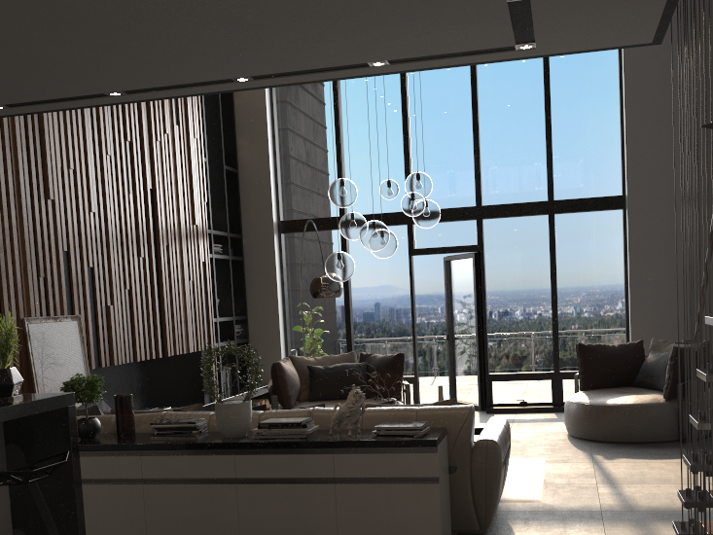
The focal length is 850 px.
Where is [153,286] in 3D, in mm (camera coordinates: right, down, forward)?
(-1928, 186, 8156)

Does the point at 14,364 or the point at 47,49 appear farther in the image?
the point at 14,364

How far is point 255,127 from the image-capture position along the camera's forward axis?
1098cm

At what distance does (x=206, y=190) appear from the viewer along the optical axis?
10.0 metres

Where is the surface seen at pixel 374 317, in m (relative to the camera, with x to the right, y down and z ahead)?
(0.24, 0.64, 10.83)

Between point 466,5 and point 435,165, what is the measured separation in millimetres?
7051

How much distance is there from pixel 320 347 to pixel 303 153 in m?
2.49

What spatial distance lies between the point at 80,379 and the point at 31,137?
89.1 inches

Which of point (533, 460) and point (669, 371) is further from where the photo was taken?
point (669, 371)

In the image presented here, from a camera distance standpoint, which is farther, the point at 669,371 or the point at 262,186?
the point at 262,186

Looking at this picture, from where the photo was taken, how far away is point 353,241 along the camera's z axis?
10917mm

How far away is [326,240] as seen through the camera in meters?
11.0

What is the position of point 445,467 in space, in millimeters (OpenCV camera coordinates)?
(506, 1126, 4708)

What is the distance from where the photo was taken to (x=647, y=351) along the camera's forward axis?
32.1ft

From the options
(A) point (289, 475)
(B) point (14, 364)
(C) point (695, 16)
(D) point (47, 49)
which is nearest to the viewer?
(C) point (695, 16)

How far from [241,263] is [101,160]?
3.65 meters

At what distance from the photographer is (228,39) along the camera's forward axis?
3967 millimetres

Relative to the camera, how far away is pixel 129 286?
25.4 ft

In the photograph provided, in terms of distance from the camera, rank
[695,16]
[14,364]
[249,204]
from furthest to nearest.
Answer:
1. [249,204]
2. [14,364]
3. [695,16]

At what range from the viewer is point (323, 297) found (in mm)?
8067

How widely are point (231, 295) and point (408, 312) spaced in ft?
7.21

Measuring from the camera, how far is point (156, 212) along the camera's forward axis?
8.35 meters

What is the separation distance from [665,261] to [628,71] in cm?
219
